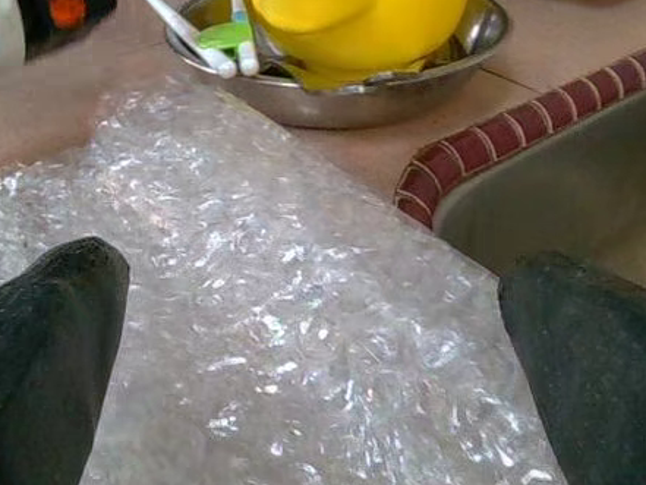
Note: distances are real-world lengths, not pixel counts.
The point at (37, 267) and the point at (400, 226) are 8 cm apart.
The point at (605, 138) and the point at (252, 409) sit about 26 cm from each other.
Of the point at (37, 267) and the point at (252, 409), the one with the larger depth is the point at (252, 409).
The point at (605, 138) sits 30 cm from the camera.
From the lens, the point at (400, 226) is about 14 cm away.
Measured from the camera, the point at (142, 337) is 12 cm away.
